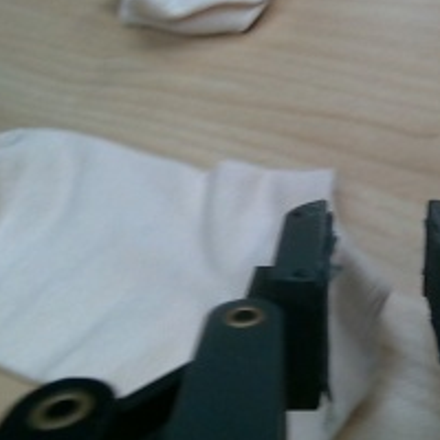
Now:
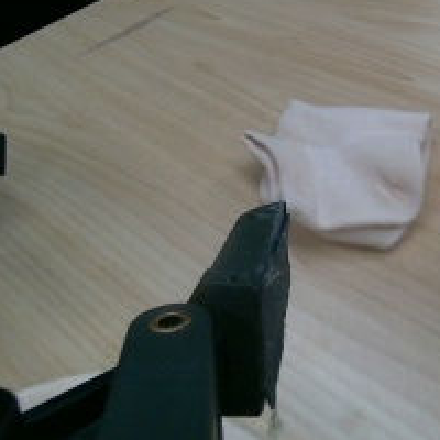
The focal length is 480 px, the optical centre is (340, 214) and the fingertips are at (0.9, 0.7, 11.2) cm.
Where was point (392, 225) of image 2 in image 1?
[245, 3]
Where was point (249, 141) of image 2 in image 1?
out of view
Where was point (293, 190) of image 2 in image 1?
out of view
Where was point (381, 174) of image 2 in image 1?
out of view
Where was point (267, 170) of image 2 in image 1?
out of view
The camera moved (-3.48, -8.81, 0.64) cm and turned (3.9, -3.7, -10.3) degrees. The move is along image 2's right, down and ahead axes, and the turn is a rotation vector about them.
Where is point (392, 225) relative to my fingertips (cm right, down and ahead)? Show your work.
Match in image 1: (245, 3)
Lens distortion: small
Without the rotation = (245, 3) rotated by (-3.9, 3.7, 10.3) degrees = (314, 32)
Parallax in y = 32 - 225 = -193 px
Pixels from centre = 32 - 214 = -182 px
Depth = (focal length × move down - pixels from centre × move ahead) / parallax = (480 × (-8.81) - (-182) × 0.64) / (-193) = (-4228.8 - (-116.48)) / (-193) = -4112.32 / (-193) = 21.3 cm
Right of the camera = (x - centre x) × depth / focal length = (392 - 340) × 21.3 / 480 = 2.3 cm
Down from the camera = (y - centre y) × depth / focal length = (225 - 214) × 21.3 / 480 = 0.5 cm
Offset = (right, down, depth) - fingertips = (2.3, 0.5, 21.3) - (0.9, 0.7, 11.2) = (1.4, -0.2, 10.1) cm
Would closing now pinch that exact spot? no
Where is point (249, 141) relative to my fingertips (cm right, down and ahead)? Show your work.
Match in image 1: out of view, so can't triangulate
Depth ≈ 24.3 cm
Right of the camera = (x - centre x) × depth / focal length = (249 - 340) × 24.3 / 480 = -4.6 cm
Down from the camera = (y - centre y) × depth / focal length = (141 - 214) × 24.3 / 480 = -3.7 cm
Offset = (right, down, depth) - fingertips = (-4.6, -3.7, 24.3) - (0.9, 0.7, 11.2) = (-5.5, -4.4, 13.1) cm
Would closing now pinch that exact spot? no
